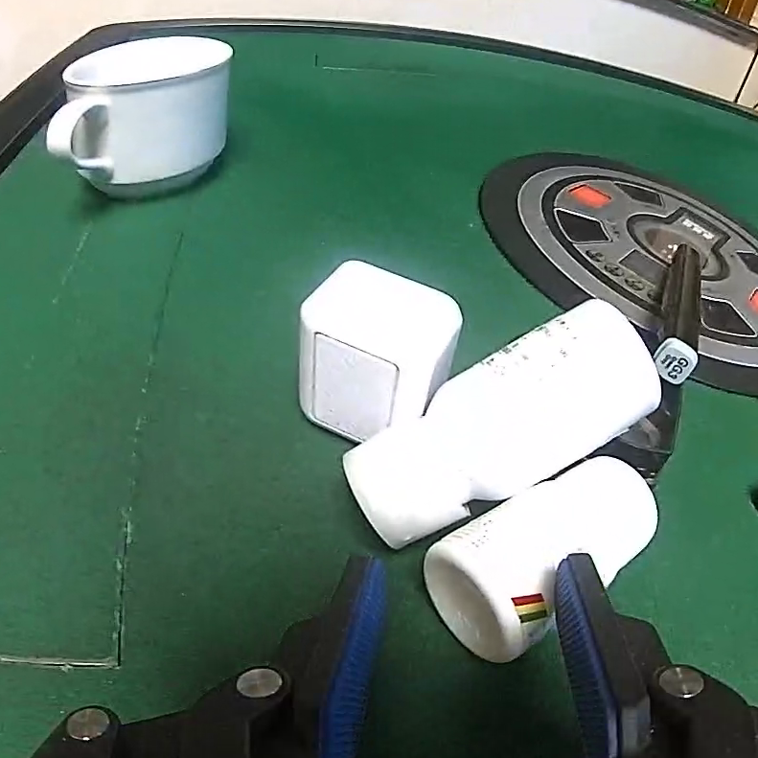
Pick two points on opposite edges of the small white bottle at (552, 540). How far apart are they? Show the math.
Real size ≈ 6.1 cm
Endpoints: (446, 624), (638, 472)
Size in the image = √((638 − 446)² + (624 − 472)²) = 245 px
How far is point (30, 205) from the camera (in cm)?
21.7
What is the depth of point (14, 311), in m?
0.17
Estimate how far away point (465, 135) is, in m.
0.35
